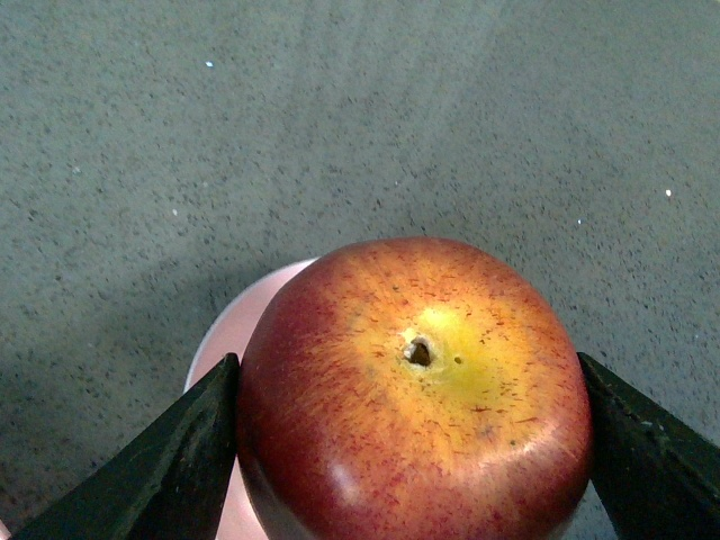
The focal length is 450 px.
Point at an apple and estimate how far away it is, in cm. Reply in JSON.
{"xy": [413, 405], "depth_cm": 7.5}
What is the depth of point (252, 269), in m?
0.211
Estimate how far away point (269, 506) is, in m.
0.080
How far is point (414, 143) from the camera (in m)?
0.282
